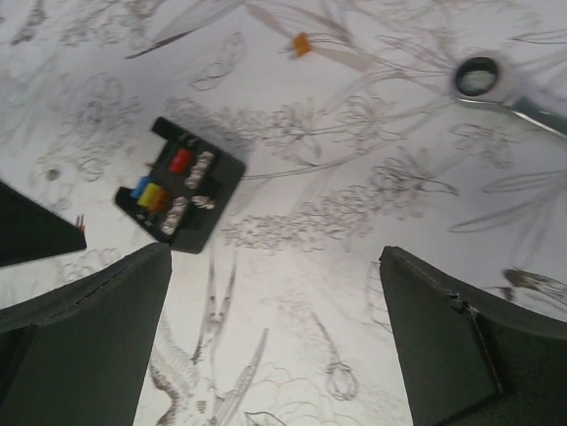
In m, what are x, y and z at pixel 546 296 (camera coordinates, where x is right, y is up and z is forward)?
(0.135, -0.043, 0.197)

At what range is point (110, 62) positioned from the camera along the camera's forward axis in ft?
1.434

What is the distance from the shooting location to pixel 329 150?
0.905ft

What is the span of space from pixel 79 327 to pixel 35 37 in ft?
2.041

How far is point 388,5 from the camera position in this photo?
0.912ft

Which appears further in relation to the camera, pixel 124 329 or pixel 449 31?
pixel 449 31

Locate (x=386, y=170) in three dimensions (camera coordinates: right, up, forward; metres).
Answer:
(0.067, 0.028, 0.252)

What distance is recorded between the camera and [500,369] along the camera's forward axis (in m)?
0.070

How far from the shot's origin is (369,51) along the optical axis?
0.911 feet

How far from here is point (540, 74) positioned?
0.724 feet

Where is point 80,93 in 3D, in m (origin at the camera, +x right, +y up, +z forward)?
(-0.242, 0.143, 0.453)

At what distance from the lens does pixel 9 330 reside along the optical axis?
0.064 meters

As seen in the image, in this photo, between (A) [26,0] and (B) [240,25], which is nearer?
(B) [240,25]

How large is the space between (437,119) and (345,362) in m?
0.163

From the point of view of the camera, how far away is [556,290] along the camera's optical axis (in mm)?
196

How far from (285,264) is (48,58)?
46.9 centimetres

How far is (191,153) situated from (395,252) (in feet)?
0.695

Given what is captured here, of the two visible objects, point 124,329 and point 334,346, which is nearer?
point 124,329

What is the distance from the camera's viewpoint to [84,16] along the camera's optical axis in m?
0.489

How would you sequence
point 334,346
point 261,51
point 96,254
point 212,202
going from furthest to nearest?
point 96,254 → point 261,51 → point 212,202 → point 334,346

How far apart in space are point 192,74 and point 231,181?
134 mm

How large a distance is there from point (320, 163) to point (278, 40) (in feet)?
0.401

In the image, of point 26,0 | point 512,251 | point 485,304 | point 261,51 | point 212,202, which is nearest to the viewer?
point 485,304
